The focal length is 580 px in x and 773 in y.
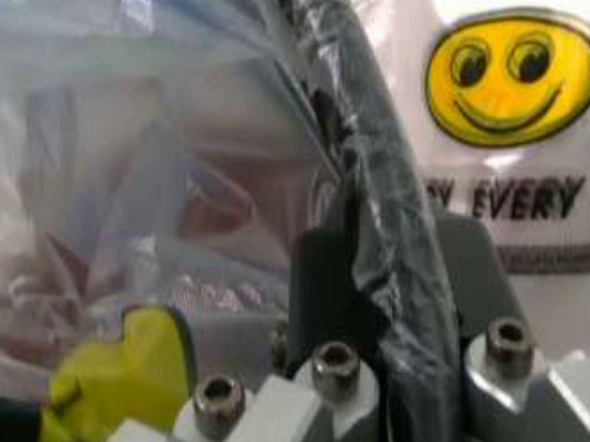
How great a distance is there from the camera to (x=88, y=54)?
0.547ft

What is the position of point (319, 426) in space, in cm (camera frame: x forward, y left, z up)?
(7.9, -0.3, -2.1)

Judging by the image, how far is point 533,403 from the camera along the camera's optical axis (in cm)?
8.2

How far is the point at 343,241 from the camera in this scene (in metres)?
0.114

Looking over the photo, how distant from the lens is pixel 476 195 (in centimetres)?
36.8

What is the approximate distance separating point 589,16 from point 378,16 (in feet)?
0.467

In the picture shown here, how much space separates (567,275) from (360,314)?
0.280m

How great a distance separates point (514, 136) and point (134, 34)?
0.258m

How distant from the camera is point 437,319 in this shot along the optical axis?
9.4cm

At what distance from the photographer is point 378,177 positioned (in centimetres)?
9.9

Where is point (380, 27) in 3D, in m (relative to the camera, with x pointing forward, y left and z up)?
(0.412, -0.062, 0.104)

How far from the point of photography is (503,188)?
35.3cm

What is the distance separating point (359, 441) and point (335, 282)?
27 millimetres

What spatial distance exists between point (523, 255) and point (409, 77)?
0.119m

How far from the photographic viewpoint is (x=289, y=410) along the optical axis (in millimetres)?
77

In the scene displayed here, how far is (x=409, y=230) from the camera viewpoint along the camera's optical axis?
9.6cm

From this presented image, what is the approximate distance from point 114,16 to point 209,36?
0.027m

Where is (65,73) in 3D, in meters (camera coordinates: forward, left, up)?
(0.172, 0.068, 0.033)
